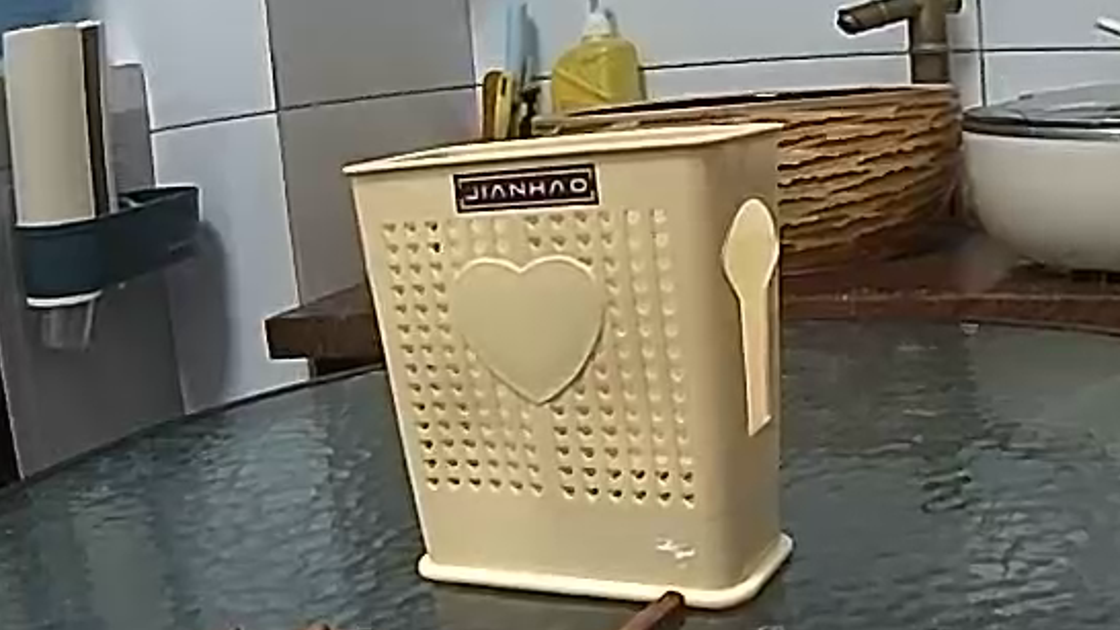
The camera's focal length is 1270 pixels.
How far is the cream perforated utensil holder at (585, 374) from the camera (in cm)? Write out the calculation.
Physical span ≈ 15.7 cm
Opposite edges: (559, 142), (577, 593)
Span in the image = sqrt((577 - 559)^2 + (593 - 142)^2) = 451 px
Depth = focal length * physical span / span in the image = 1270 * 15.7 / 451 = 44.2 cm
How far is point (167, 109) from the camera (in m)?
1.11
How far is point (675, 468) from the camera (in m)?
0.41
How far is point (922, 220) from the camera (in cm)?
106.1
